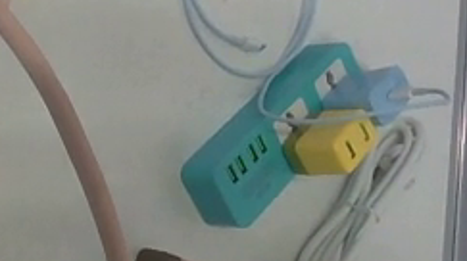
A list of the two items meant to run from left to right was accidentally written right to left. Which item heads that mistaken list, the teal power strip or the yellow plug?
the yellow plug
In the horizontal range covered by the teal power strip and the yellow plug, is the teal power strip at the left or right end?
left
